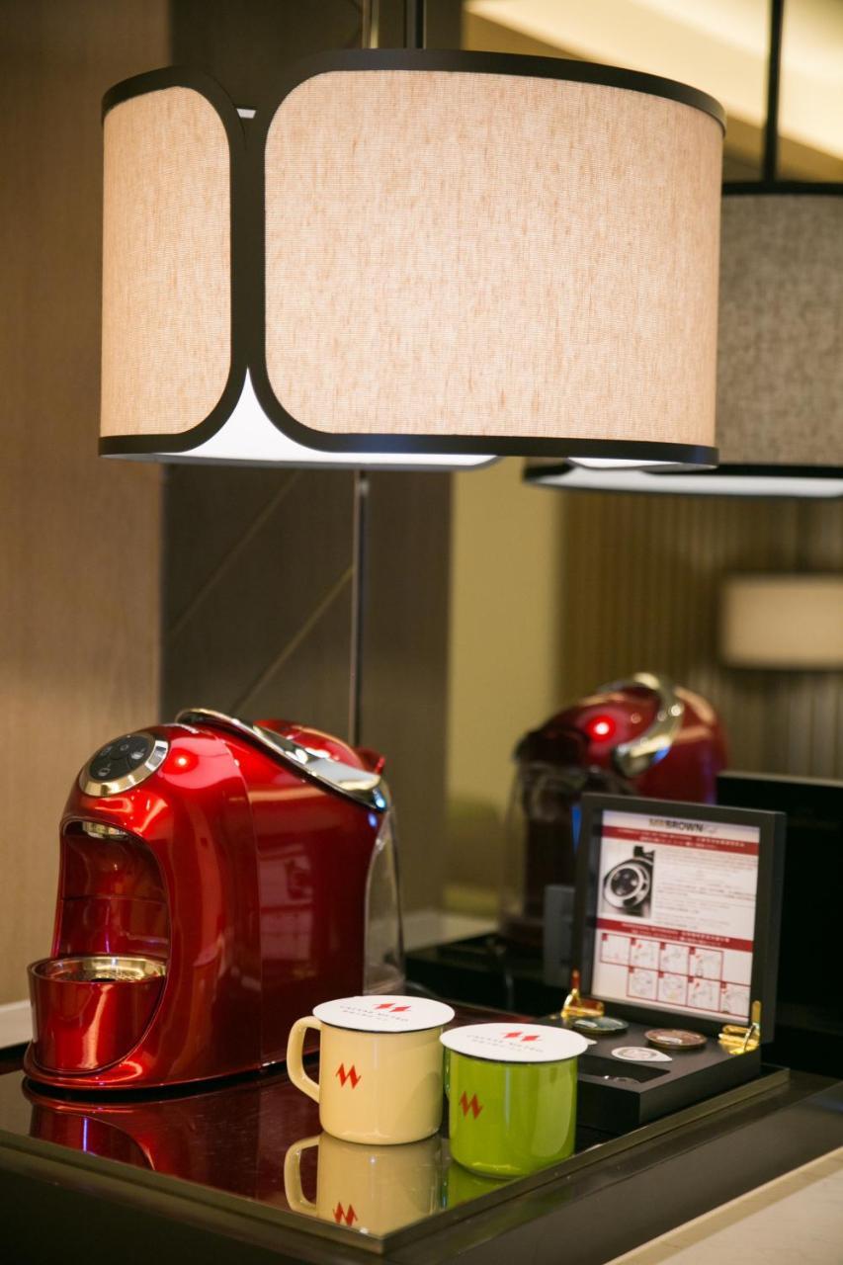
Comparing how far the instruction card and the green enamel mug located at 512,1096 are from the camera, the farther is the instruction card.
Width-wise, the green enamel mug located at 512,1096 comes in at 0.3 ft.
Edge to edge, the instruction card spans 0.4 ft.
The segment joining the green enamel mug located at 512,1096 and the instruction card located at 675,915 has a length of 1.0 ft.
